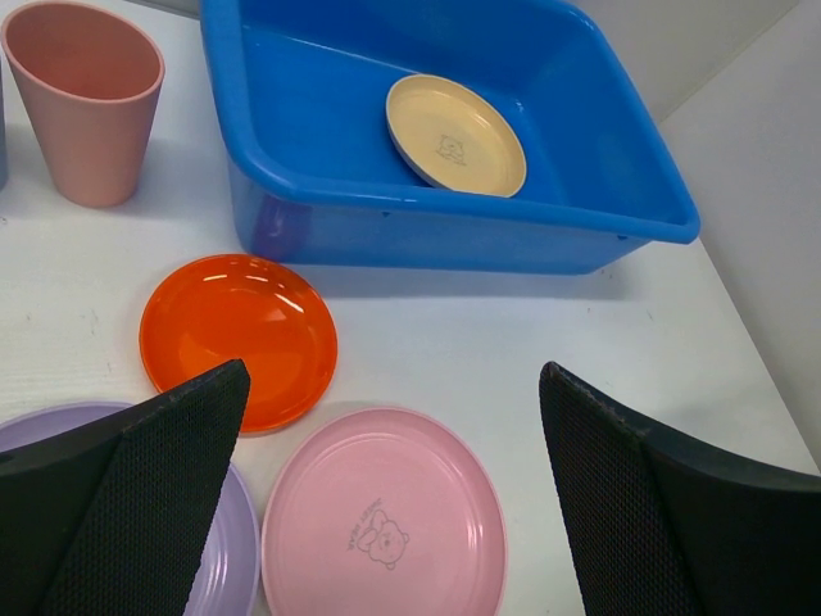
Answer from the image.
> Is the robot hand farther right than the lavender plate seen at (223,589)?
yes
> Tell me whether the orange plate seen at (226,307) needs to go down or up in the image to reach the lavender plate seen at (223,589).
down
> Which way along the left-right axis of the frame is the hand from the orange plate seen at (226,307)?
right
